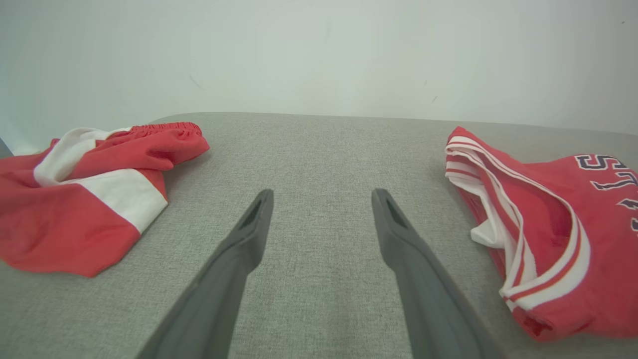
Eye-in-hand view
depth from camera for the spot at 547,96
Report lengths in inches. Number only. 22
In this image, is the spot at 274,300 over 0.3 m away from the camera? No
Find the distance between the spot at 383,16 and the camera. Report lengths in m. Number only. 0.49
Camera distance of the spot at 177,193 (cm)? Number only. 25
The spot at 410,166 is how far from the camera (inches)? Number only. 11
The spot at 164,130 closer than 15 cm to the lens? No
